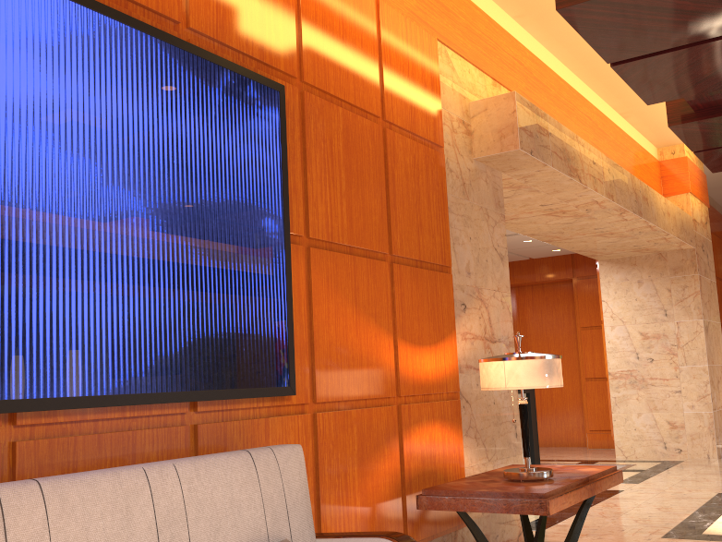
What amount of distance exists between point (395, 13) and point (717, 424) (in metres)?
8.09

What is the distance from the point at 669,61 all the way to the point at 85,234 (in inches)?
174

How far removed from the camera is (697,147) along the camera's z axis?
7.93 meters

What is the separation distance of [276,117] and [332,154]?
1.76ft

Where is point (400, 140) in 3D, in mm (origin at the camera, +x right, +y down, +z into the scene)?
(235, -780, 4902)

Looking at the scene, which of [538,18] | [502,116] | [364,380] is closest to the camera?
[364,380]

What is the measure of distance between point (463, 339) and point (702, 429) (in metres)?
6.59

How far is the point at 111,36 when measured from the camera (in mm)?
3001

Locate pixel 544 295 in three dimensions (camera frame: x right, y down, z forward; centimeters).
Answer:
(306, 42, 1367)

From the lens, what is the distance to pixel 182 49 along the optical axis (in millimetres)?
3311

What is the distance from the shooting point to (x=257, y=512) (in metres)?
3.00

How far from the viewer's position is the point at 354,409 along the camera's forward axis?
4.18m

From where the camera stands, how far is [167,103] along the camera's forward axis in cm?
321

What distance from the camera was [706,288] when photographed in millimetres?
11211

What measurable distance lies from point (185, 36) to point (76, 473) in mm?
1871

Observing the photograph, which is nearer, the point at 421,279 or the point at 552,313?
the point at 421,279

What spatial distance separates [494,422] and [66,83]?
3.87m

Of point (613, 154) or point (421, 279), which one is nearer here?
point (421, 279)

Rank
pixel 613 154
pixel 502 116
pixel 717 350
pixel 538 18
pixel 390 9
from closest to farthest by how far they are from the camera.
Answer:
pixel 390 9, pixel 502 116, pixel 538 18, pixel 613 154, pixel 717 350

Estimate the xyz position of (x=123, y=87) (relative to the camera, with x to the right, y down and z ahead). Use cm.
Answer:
(-88, -68, 302)

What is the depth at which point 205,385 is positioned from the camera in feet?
10.5

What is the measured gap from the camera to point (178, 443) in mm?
3122

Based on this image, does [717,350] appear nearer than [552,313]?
Yes
